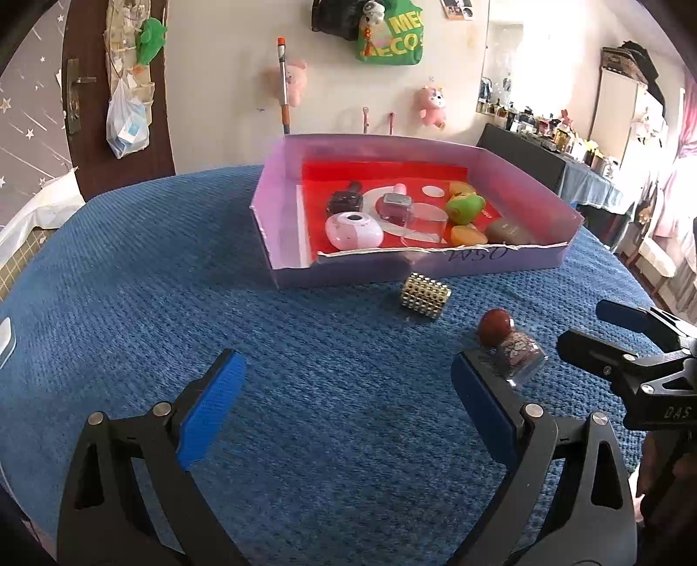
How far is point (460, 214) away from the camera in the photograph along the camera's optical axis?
26.8cm

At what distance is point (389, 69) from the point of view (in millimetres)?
1048

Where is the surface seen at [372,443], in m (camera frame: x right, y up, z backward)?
(0.013, -0.082, -0.115)

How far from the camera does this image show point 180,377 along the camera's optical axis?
0.13 meters

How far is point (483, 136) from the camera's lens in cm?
132.0

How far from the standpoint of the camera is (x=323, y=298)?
0.19 metres

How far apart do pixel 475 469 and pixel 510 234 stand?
226 mm

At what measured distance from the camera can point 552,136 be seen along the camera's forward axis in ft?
3.73

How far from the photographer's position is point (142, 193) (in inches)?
13.18

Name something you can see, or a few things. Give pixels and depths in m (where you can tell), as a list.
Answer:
- pink-white case (354, 231): 0.210 m
- purple box (279, 218)
- gold studded cylinder (425, 297): 0.170 m
- blue knit cover (153, 283): 0.186 m
- red round cap (495, 327): 0.154 m
- green toy (465, 208): 0.265 m

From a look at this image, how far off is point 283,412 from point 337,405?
2.9 cm

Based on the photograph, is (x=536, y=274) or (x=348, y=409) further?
(x=536, y=274)

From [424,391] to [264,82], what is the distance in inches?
55.20

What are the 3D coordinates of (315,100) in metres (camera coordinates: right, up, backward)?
(-0.152, 0.872, -1.107)

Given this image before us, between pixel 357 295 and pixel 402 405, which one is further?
pixel 357 295

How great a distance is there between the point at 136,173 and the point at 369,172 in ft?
3.46

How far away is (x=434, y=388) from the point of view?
0.14m

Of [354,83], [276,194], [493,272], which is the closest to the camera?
[493,272]
